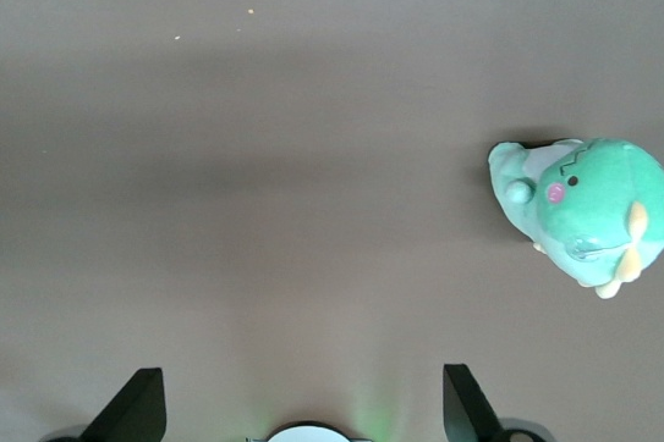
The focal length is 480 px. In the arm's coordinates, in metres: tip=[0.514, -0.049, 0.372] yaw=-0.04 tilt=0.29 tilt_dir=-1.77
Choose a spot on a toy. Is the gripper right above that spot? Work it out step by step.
Toy: pixel (592, 200)
Where the gripper would land: (337, 121)
Offset right in the picture ≈ 0.203 m
Offset up in the picture ≈ -0.026 m
Picture right, in the arm's axes = (cos(yaw), sin(yaw)) = (cos(-0.04), sin(-0.04)) = (0.999, -0.040)
Picture up, in the arm's axes = (-sin(yaw), cos(yaw)) = (0.040, 0.999)
Move = offset right × picture right + offset up × picture up = 0.203 × (0.999, -0.040) + (-0.026) × (0.040, 0.999) = (0.202, -0.034) m
Goal = tip + move = (0.514, -0.049) + (0.202, -0.034) = (0.716, -0.083) m
Distance to move = √(0.202² + (-0.034)²) = 0.205 m
Lined up (within 0.02 m)? 0.205 ≥ 0.02, so no
